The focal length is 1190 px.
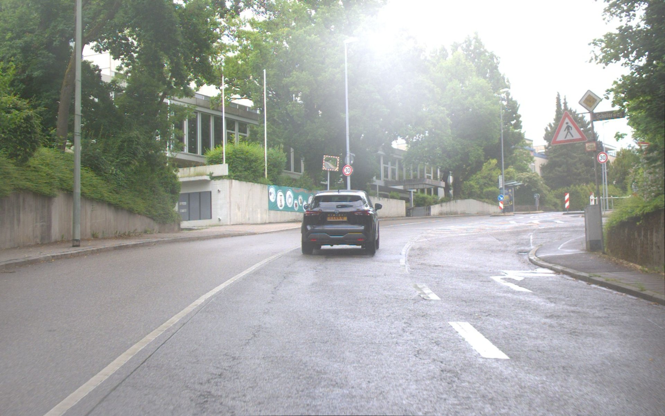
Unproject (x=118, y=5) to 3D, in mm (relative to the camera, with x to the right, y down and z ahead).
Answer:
(-7519, -6994, 42153)

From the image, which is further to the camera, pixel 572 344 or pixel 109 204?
pixel 109 204

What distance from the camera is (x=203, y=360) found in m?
10.9

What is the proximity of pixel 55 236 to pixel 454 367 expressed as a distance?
23.9 meters

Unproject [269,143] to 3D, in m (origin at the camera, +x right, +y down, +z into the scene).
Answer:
(-3.47, -3.46, 68.48)

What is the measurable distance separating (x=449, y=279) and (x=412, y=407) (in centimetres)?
1259

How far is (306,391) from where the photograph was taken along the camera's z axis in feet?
30.2

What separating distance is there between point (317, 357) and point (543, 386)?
2.52 meters

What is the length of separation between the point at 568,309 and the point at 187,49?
2859 cm

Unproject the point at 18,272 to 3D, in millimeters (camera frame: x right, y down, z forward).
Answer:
(-5708, 1251, 21752)

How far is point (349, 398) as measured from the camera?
9.01 meters

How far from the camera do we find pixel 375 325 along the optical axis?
13.5 m

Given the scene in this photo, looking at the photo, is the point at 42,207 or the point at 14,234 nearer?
the point at 14,234

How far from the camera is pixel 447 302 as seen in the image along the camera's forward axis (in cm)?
1645

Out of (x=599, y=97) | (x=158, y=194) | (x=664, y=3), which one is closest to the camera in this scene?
(x=664, y=3)

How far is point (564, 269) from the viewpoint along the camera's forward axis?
2401 cm

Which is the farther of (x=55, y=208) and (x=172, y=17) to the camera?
(x=172, y=17)

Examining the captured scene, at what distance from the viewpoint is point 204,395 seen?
900cm

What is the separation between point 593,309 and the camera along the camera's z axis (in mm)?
16065

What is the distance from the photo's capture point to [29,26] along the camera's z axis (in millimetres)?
43140

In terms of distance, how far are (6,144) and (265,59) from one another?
142ft

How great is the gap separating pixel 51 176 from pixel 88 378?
23.5 m

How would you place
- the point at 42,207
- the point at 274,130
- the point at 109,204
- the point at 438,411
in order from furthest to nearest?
the point at 274,130 → the point at 109,204 → the point at 42,207 → the point at 438,411
